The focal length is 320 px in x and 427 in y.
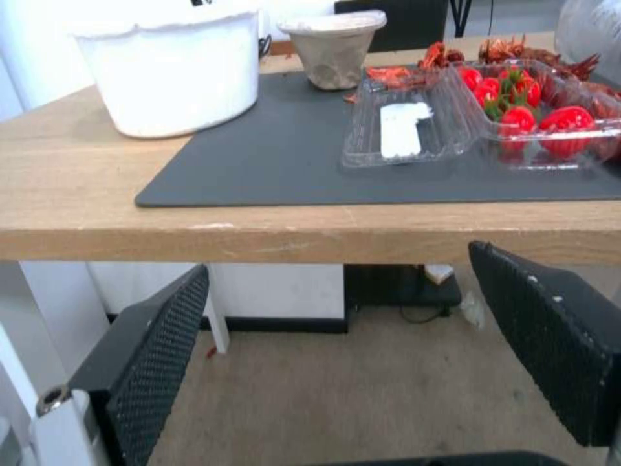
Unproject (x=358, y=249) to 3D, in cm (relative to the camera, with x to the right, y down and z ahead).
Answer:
(3.3, 0.7, 21.1)

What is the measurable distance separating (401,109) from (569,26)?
277 mm

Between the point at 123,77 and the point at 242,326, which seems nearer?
the point at 123,77

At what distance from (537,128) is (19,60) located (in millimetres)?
1130

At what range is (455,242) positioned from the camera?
0.200 metres

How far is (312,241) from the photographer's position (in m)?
0.213

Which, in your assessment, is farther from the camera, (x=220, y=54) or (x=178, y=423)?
(x=178, y=423)

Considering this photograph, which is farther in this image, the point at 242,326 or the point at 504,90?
the point at 242,326

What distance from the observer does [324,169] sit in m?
0.270

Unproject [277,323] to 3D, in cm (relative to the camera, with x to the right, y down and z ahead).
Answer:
(-11.6, 23.9, 114.1)

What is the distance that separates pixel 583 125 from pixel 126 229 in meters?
0.343

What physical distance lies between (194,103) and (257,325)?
2.888 feet

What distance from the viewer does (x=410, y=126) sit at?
310 millimetres

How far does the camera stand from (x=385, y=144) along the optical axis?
0.286 m

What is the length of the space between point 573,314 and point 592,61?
424 mm

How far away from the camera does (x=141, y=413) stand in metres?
0.078

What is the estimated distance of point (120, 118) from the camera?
36.4cm

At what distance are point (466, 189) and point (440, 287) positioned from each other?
1033mm

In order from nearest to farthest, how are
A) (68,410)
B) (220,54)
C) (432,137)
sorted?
(68,410)
(432,137)
(220,54)

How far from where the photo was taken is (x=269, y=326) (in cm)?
114.6

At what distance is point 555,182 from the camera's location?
0.224 m

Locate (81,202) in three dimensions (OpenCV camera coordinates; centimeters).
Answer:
(-19.5, -2.1, 26.9)

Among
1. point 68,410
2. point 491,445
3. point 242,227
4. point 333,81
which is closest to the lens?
point 68,410
